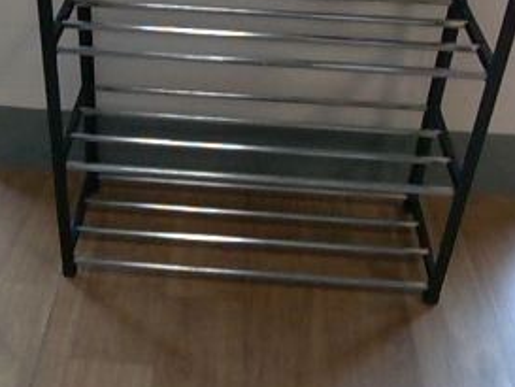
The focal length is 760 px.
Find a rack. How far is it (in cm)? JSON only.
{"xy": [265, 212], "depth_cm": 101.0}
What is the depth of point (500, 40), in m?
0.765
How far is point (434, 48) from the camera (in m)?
0.979
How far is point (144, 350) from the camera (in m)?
0.847
